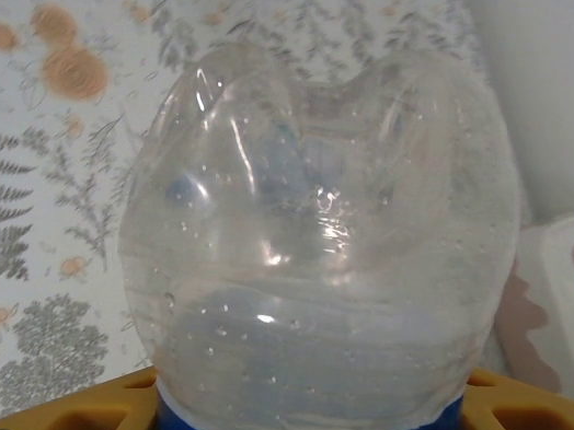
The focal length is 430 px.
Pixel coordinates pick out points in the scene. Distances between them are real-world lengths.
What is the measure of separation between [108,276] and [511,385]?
1.037ft

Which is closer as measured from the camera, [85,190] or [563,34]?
[85,190]

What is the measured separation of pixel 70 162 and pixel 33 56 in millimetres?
88

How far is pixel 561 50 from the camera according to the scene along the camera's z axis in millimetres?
476

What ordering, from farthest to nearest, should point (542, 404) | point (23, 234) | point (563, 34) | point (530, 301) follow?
point (563, 34)
point (530, 301)
point (23, 234)
point (542, 404)

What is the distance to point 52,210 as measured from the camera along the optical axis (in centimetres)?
33.1

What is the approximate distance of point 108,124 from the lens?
0.36 metres

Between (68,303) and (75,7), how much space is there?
0.24m

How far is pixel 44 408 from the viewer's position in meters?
0.07

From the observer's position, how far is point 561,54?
47.7cm

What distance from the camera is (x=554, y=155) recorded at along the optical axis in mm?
506

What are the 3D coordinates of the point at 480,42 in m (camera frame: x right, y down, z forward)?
(0.239, -0.214, 0.524)

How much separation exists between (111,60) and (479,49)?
1.376 feet

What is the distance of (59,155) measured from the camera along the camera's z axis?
1.114 ft

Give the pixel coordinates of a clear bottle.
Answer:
(317, 260)

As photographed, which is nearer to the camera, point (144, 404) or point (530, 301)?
point (144, 404)

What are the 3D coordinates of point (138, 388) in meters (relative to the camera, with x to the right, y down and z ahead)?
(-0.027, 0.032, 0.079)

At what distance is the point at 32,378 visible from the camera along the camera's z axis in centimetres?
30.8
